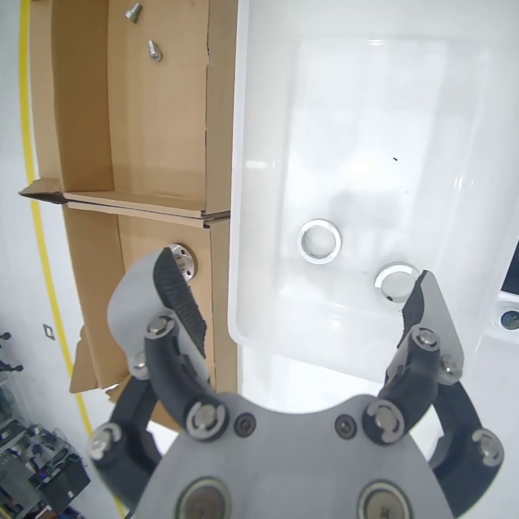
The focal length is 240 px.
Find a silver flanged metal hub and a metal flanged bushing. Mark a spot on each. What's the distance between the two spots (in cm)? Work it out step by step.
Silver flanged metal hub: at (187, 264), depth ≈ 32.5 cm
Metal flanged bushing: at (306, 251), depth ≈ 27.1 cm
Gap across the image ≈ 16.2 cm
Depth gap = 32.5 - 27.1 = 5.4 cm
Distance = √(gap across the image² + depth gap²) = √(16.2² + 5.4²) = 17.1 cm
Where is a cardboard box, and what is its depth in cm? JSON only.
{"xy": [134, 136], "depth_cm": 30.3}
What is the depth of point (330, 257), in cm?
25.9
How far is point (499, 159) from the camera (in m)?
0.205
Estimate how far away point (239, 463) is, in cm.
5.0
